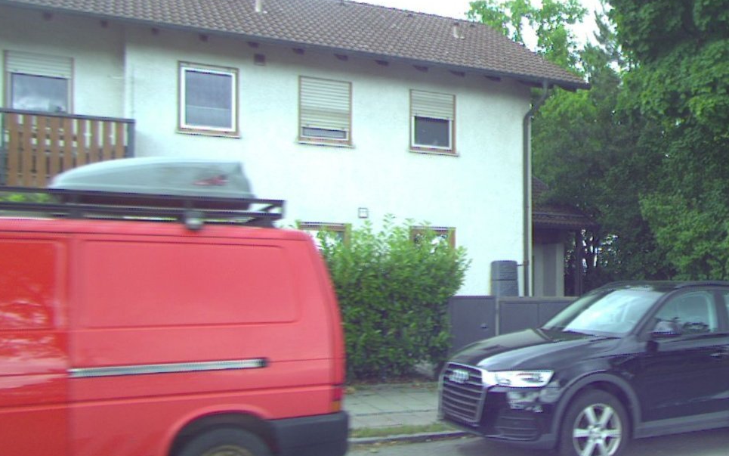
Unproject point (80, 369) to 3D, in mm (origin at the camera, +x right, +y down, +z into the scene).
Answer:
(-1618, 796, 4638)

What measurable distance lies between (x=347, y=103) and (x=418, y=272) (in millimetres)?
5678

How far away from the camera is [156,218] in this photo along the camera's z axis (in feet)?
17.1

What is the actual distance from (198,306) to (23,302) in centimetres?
93

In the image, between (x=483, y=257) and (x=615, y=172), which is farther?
(x=615, y=172)

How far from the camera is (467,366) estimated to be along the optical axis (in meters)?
6.31

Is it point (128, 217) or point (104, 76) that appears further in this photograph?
point (104, 76)

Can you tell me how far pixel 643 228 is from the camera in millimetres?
18562

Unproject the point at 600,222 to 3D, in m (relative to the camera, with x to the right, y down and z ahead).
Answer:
(6.47, -0.16, 19.78)

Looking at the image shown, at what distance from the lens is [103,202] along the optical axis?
5272 millimetres

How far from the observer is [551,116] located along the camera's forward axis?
24327mm

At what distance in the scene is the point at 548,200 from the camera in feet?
70.8

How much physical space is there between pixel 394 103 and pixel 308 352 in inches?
440

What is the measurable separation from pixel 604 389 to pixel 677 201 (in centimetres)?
1292

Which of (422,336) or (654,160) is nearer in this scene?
(422,336)

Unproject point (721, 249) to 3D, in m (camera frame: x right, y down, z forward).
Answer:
(8.28, 0.43, 16.22)

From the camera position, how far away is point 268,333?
16.5 feet

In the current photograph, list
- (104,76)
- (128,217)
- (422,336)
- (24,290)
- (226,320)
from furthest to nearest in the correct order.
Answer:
(104,76) → (422,336) → (128,217) → (226,320) → (24,290)

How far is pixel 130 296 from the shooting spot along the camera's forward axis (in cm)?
486

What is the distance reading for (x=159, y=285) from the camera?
16.1 feet

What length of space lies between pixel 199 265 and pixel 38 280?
0.88 m

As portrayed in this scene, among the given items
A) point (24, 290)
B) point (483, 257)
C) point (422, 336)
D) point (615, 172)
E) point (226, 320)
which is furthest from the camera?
point (615, 172)

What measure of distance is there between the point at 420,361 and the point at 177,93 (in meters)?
6.54
